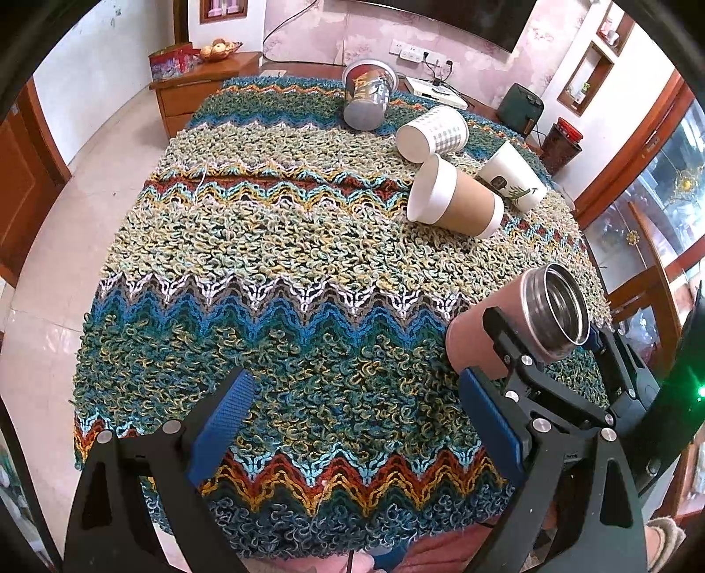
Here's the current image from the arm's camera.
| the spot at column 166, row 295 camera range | 19.2 cm |
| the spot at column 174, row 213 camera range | 22.0 cm |
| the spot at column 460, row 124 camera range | 28.7 cm |
